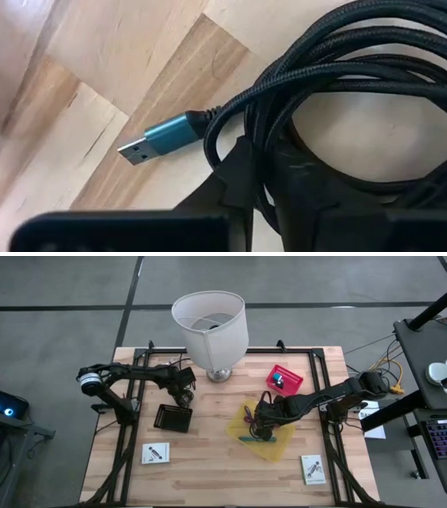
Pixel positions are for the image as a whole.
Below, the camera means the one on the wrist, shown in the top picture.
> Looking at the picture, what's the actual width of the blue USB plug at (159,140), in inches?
0.5 inches
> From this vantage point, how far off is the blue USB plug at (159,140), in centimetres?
10.8 centimetres
